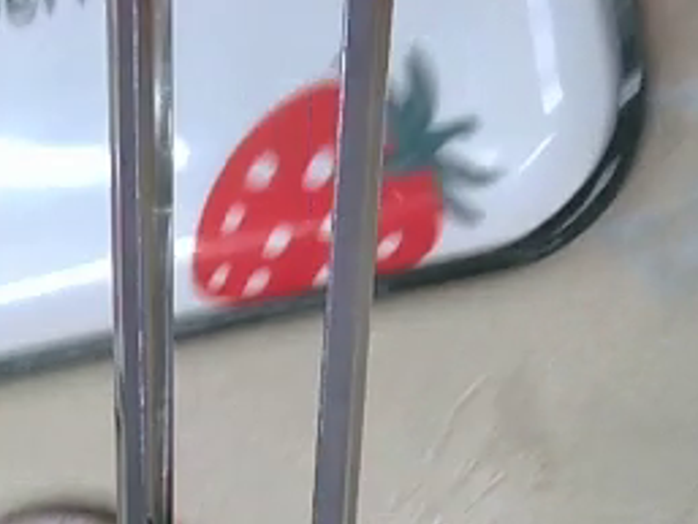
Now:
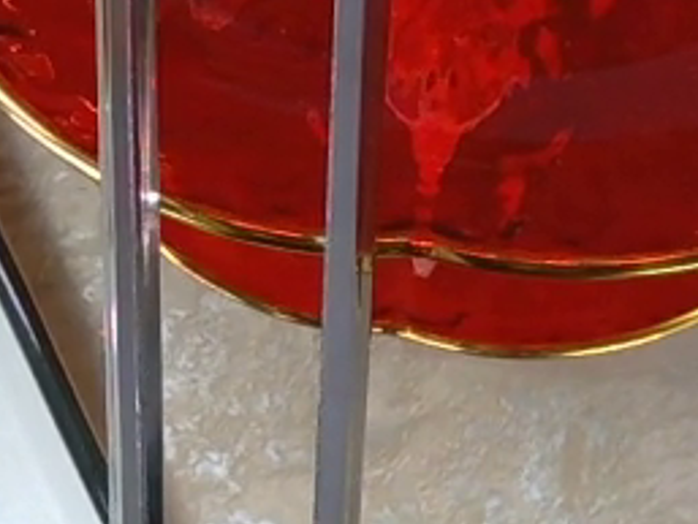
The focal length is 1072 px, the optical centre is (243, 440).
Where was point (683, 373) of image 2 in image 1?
out of view
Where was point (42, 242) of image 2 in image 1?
out of view
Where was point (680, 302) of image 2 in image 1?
out of view
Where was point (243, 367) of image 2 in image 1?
out of view
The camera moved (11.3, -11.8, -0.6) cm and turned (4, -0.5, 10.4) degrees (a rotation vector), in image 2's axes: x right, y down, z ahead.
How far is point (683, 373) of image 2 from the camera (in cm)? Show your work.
Match in image 1: out of view, so can't triangulate
Estimated depth ≈ 26.0 cm
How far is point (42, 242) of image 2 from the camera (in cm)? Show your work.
Match in image 1: out of view, so can't triangulate
Estimated depth ≈ 28.0 cm
